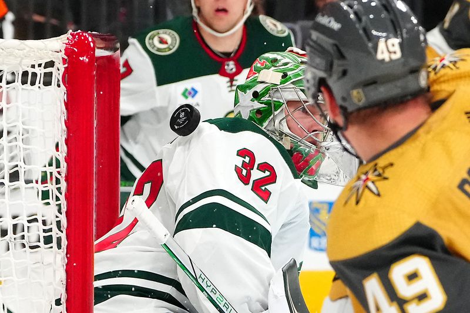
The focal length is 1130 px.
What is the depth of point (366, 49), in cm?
204.7
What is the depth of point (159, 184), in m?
2.642
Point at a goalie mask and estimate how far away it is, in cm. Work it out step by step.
Location: (293, 117)
Endpoints: (255, 60), (340, 185)
Span in the image = √((340 − 255)² + (185 − 60)²) = 151 px
Physical span ≈ 38.0 cm
Depth = focal length × physical span ÷ span in the image = 1130 × 38.0 ÷ 151 = 284.4 cm
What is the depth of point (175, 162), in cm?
256.6
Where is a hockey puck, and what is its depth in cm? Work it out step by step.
Location: (185, 120)
Endpoints: (174, 131), (195, 108)
Span in the image = √((195 − 174)² + (131 − 108)²) = 31 px
Physical span ≈ 7.2 cm
Depth = focal length × physical span ÷ span in the image = 1130 × 7.2 ÷ 31 = 262.5 cm
